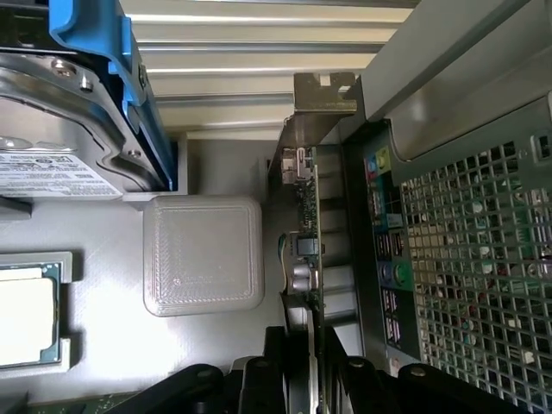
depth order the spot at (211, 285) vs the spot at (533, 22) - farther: spot at (533, 22)
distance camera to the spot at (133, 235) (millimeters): 212
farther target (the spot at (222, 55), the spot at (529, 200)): spot at (222, 55)
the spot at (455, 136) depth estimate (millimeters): 151
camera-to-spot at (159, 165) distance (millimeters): 161
